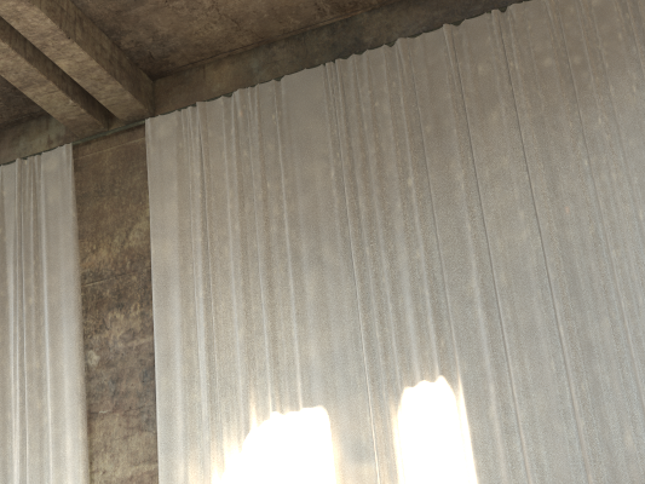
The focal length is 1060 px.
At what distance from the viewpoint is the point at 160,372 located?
1238 cm

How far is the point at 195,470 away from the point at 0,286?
12.7ft

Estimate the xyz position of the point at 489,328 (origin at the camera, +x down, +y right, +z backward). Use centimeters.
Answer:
(90, 175, -1102)

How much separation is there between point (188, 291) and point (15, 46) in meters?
3.42

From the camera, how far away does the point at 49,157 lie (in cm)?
1426

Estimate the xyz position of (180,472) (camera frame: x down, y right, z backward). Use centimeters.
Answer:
(257, -158, -1178)

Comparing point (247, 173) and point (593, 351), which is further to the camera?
point (247, 173)

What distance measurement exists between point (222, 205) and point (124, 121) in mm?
2111

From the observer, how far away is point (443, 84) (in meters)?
12.4

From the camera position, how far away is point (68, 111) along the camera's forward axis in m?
13.8

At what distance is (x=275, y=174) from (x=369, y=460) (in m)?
3.72

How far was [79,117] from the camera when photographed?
1396 cm

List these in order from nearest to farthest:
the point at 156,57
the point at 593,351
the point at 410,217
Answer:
the point at 593,351 → the point at 410,217 → the point at 156,57

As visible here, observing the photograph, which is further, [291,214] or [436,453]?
[291,214]

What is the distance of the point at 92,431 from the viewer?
1263 cm

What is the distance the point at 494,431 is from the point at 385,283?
2106 mm

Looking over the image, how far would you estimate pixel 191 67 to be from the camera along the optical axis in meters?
14.1

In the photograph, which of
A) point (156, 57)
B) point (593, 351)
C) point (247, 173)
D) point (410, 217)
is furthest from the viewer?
point (156, 57)

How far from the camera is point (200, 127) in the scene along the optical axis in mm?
13430

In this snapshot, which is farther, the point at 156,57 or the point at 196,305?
the point at 156,57

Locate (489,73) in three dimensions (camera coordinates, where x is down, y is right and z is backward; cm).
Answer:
(-191, 191, -1222)

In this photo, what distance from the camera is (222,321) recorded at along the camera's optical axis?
1232 centimetres

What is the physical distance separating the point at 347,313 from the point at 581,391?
275 cm
